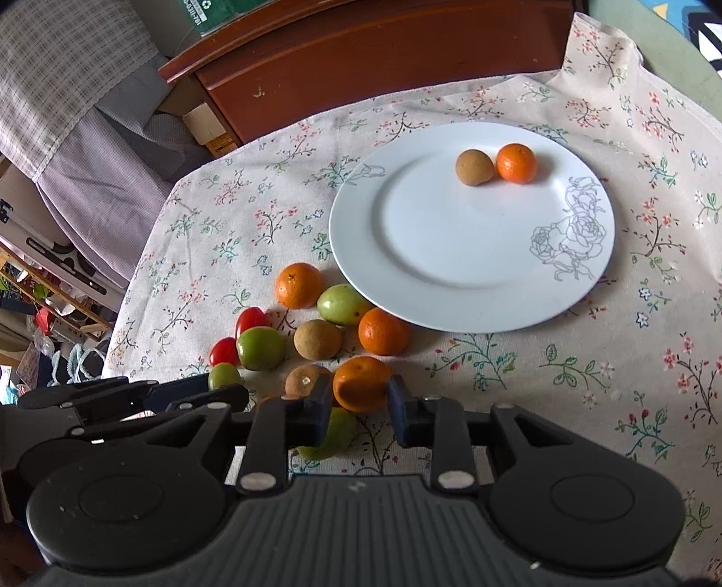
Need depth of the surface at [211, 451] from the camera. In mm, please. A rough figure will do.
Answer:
Around 69 mm
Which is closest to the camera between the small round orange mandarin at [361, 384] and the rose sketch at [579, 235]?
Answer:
The small round orange mandarin
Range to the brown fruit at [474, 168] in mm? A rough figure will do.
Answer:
Around 220 mm
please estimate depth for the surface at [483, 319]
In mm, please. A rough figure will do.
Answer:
Around 172 mm
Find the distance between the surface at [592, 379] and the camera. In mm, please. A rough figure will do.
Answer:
Around 147 mm
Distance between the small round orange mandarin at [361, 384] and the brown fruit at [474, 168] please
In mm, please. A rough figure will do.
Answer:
Around 175 mm
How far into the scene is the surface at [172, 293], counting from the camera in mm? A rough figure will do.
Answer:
Around 308 mm
